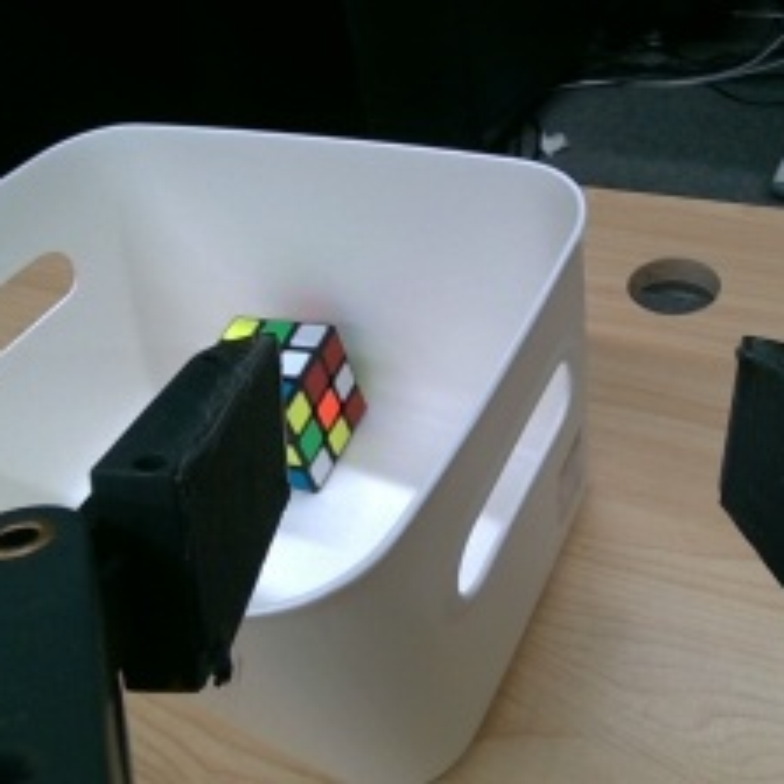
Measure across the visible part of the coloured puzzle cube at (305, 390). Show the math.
Physical size: about 7.0 cm
Opposite edges: (274, 320), (336, 457)
Size in the image = sqrt((336 - 274)^2 + (457 - 320)^2) = 150 px
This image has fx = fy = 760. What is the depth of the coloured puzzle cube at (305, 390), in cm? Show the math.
Distance from the camera = focal length * physical size / size in the image = 760 * 7.0 / 150 = 35.5 cm
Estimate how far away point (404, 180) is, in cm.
29.4
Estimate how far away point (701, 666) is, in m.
0.275
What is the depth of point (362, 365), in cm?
37.9
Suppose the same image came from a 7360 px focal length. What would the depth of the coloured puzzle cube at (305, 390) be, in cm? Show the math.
Distance from the camera = focal length * physical size / size in the image = 7360 * 7.0 / 150 = 343.5 cm
